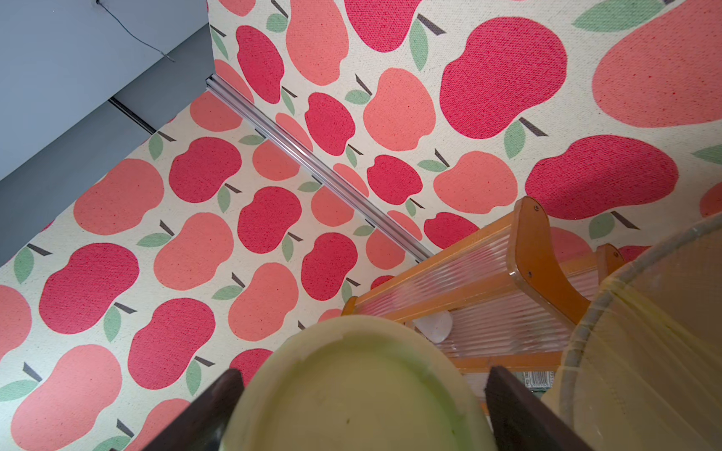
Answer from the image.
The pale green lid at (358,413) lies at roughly 8.4 centimeters from the camera.
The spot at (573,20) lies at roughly 30.9 centimeters from the camera.
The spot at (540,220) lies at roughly 30.7 centimeters from the camera.
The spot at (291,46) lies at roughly 57.7 centimeters from the camera.
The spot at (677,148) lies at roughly 33.6 centimeters from the camera.
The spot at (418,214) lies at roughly 75.5 centimeters from the camera.
